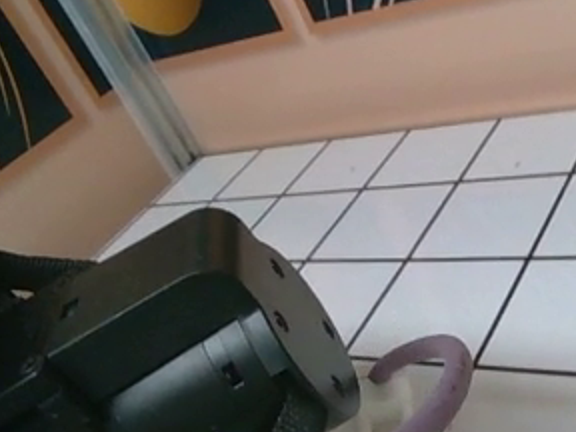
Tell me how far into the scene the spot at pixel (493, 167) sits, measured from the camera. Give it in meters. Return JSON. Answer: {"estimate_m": 0.638}
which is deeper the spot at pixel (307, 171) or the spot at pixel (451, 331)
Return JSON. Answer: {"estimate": "spot at pixel (307, 171)"}
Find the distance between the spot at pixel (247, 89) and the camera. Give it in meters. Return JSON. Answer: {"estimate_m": 0.919}
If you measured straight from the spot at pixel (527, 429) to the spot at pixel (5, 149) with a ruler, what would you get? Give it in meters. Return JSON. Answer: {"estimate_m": 0.668}
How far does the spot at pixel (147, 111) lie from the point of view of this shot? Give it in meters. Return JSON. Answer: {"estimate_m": 0.996}
